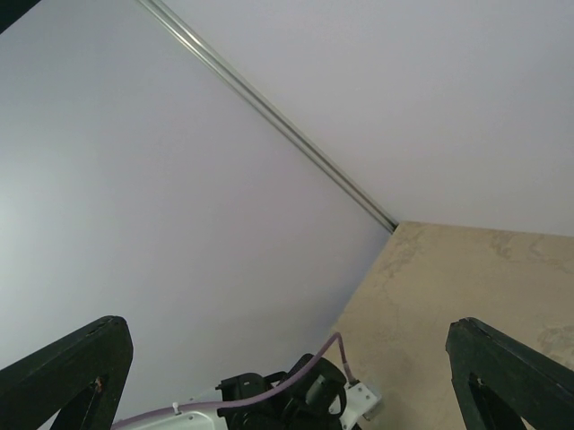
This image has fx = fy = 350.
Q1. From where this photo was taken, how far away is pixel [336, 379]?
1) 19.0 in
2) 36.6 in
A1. 1)

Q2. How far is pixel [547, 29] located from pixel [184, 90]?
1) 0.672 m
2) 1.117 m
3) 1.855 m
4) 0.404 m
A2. 1)

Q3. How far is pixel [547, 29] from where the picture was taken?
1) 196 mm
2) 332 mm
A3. 2)

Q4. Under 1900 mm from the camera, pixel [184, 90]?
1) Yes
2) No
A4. 1)

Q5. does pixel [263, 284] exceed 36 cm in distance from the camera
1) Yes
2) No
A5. 1)

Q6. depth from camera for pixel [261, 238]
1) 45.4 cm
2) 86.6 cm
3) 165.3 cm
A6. 2)

